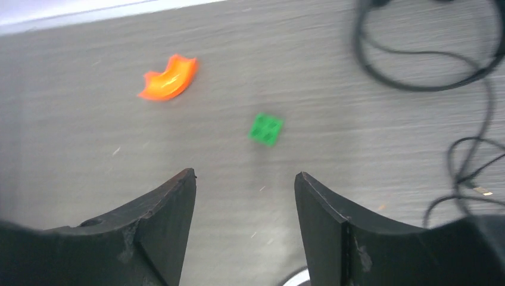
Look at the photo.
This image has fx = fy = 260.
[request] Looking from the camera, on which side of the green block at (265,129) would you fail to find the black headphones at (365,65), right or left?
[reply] Left
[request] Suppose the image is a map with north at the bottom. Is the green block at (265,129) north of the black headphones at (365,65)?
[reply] Yes
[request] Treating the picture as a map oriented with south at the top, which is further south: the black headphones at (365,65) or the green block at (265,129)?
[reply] The black headphones
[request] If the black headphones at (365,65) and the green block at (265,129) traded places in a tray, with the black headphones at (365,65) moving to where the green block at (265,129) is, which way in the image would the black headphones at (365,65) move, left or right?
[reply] Left
